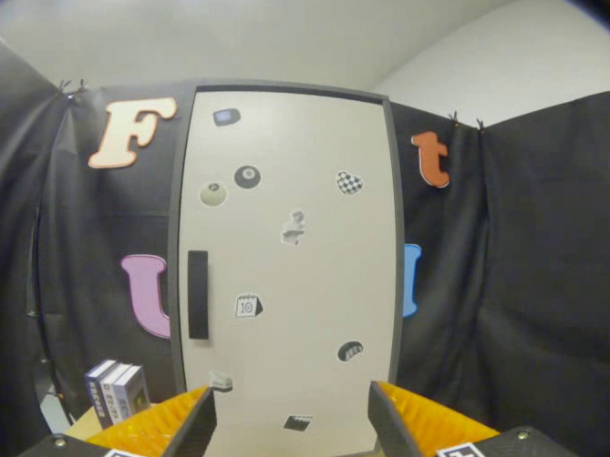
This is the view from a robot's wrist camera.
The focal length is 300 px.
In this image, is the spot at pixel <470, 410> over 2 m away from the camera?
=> No
